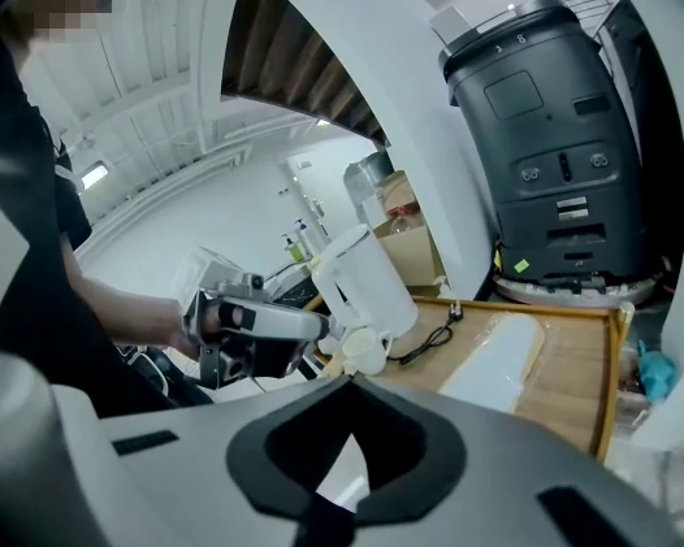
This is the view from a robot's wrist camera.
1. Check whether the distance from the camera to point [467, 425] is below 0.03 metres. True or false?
False.
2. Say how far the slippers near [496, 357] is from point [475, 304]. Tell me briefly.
~0.16 metres
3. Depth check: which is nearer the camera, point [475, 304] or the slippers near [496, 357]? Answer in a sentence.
The slippers near [496, 357] are nearer the lens.
